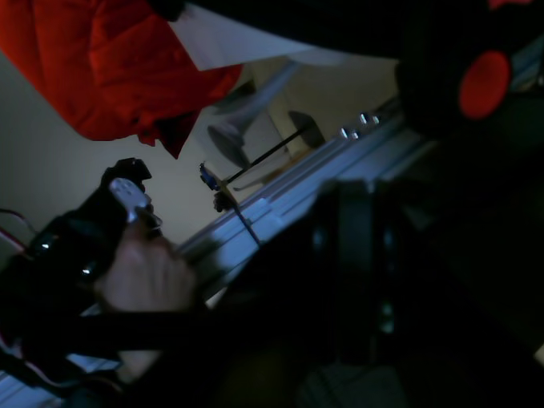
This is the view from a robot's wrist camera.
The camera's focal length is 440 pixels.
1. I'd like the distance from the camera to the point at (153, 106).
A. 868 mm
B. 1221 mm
B. 1221 mm
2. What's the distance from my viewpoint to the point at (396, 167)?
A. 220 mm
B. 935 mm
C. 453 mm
C. 453 mm
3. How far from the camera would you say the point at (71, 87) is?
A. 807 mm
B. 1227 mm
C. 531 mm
B. 1227 mm
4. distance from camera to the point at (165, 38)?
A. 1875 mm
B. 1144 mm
B. 1144 mm
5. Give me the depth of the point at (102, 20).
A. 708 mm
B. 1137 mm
B. 1137 mm
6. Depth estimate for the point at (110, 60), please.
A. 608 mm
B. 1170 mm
B. 1170 mm
